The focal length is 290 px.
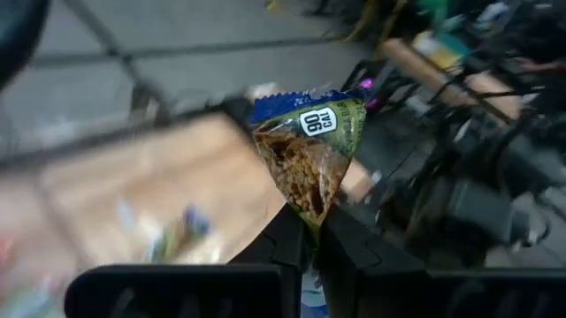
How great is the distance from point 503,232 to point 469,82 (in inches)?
60.67

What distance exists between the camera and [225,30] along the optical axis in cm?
273.9

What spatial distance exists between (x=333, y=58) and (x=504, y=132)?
11.103 ft

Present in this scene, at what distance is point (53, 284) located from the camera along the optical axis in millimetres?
280

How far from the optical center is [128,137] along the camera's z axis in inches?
17.13

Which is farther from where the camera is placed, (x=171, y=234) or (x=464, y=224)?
(x=171, y=234)

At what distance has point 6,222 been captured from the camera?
0.299m

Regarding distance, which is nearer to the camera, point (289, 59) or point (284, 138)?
point (284, 138)

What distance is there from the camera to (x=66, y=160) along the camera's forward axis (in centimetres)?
37.4

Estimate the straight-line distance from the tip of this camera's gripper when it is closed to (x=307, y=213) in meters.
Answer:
0.025

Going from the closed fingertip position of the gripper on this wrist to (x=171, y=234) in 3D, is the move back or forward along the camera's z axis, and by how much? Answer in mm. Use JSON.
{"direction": "forward", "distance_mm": 253}

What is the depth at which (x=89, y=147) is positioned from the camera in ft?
1.302

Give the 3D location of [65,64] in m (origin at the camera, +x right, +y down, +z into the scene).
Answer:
(-1.255, -0.552, 1.613)

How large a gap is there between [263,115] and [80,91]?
1.846m

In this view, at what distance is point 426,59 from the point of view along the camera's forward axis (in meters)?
1.792

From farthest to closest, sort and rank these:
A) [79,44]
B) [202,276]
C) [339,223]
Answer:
[79,44] → [339,223] → [202,276]

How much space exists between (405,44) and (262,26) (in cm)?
185.2

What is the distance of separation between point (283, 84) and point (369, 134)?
891 millimetres

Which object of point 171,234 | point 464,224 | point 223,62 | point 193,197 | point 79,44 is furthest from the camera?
point 223,62

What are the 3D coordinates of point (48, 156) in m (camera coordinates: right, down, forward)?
(-0.303, -0.006, 0.362)

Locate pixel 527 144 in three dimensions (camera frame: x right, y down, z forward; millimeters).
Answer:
(207, -15, 242)

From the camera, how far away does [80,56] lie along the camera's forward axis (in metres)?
1.717

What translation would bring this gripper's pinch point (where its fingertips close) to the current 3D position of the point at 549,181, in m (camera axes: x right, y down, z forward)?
(0.196, -0.004, 0.112)

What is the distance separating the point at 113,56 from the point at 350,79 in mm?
1707

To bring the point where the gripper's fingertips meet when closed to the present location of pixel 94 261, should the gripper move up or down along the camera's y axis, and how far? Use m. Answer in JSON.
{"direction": "down", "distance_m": 0.089}

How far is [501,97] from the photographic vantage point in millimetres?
1371

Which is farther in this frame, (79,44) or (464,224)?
(79,44)
